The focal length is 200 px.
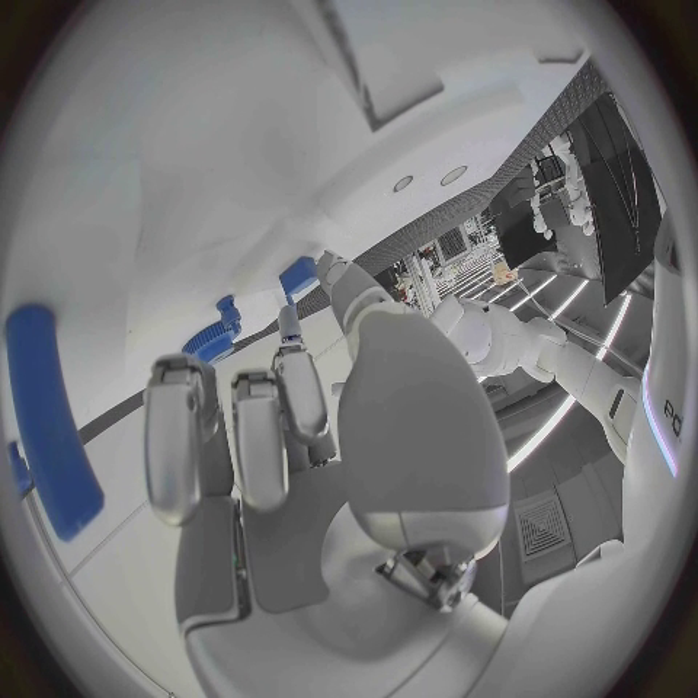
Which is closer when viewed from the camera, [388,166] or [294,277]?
[388,166]

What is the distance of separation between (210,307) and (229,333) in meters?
0.048

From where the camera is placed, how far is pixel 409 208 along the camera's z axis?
0.148 m

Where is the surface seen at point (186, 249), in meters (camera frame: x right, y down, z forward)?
(-0.062, -0.033, 0.061)

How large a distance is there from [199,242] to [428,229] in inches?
15.46

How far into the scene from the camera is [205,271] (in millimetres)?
83

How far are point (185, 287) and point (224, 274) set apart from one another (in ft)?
0.078

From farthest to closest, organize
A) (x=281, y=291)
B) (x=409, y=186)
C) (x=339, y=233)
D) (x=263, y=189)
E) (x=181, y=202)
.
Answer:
(x=281, y=291) > (x=339, y=233) > (x=409, y=186) > (x=263, y=189) > (x=181, y=202)

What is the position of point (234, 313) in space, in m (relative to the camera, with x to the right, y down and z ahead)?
(-0.078, -0.021, 0.131)

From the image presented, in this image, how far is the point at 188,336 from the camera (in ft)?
0.444

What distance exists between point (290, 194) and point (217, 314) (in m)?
0.110

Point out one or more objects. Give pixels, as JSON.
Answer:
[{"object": "board", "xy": [175, 175]}]

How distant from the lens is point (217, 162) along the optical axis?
0.129ft

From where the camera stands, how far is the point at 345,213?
101 millimetres

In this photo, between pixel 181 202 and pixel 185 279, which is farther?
pixel 185 279

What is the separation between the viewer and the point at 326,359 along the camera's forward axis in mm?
1318

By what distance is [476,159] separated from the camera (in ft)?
0.306

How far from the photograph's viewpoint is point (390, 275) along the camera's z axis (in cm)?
160.5
